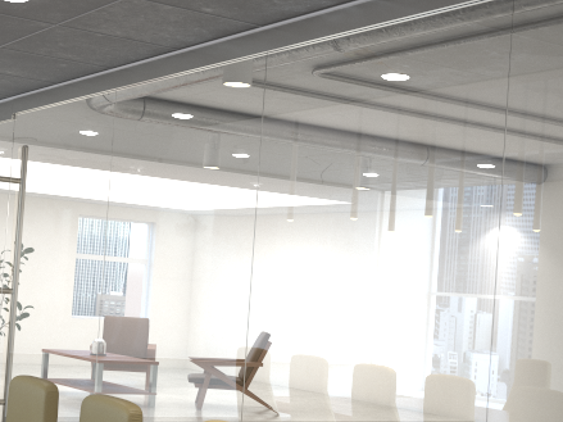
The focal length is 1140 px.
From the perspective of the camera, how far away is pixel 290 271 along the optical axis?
661 centimetres

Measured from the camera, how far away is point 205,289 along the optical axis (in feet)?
24.1

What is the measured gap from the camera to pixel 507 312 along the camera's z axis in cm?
523

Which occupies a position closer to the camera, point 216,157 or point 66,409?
point 216,157

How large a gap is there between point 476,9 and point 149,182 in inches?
126

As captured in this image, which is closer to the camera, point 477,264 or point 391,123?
point 477,264

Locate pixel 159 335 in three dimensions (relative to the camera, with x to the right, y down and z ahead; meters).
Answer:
(-0.84, 0.86, 7.76)

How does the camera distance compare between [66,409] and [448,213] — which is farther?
[66,409]

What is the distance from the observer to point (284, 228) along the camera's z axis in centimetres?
670

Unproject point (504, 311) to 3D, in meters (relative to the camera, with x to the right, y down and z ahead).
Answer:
(1.01, 0.46, 5.24)

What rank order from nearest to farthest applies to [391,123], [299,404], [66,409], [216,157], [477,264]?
[477,264]
[391,123]
[299,404]
[216,157]
[66,409]

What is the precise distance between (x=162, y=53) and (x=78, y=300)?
214 cm

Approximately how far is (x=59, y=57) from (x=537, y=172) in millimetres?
4307

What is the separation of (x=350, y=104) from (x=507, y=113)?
1.16m

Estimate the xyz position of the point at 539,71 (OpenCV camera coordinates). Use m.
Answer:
(1.15, -0.62, 5.23)

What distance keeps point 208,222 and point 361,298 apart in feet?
5.40

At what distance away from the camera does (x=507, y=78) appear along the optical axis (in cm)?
539

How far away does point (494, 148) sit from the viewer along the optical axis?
541cm

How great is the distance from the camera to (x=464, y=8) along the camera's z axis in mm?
5663

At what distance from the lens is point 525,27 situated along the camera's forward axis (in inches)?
210

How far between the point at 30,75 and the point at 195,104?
82.2 inches

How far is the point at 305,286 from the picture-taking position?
6472 mm

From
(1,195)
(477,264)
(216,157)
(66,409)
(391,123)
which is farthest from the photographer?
(1,195)
